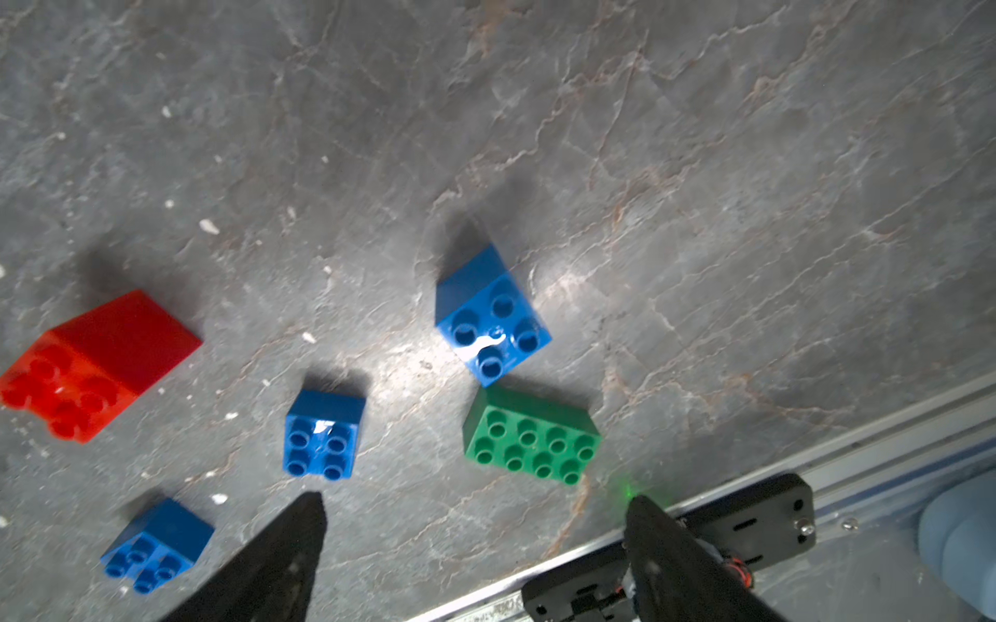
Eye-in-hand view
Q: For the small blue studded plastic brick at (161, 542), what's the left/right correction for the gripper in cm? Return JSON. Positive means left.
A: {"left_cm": 16.4}
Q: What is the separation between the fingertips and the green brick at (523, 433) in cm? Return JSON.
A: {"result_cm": 7.4}
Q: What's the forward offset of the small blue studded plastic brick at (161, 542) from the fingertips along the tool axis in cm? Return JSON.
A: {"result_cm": 4.6}
